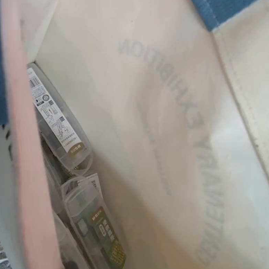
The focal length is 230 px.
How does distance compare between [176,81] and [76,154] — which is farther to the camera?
[76,154]

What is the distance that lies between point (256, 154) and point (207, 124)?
0.094 ft

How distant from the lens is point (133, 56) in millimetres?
173

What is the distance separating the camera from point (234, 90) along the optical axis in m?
0.149

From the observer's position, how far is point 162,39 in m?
0.158

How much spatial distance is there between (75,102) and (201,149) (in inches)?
4.82

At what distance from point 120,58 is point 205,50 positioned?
0.057 meters

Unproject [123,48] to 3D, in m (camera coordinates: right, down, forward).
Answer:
(-0.010, -0.058, 0.173)

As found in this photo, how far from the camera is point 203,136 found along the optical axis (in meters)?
0.170

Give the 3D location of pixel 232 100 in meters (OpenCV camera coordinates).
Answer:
(0.050, -0.018, 0.153)

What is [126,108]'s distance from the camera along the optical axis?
0.200 metres

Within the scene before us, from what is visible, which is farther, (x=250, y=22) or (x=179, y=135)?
(x=179, y=135)

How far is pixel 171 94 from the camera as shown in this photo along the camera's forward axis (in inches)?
6.80

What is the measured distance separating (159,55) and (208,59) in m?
0.029

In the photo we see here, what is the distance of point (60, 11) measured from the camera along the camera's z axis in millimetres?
177

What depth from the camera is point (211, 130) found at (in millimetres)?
165

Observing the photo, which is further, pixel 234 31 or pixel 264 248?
pixel 264 248

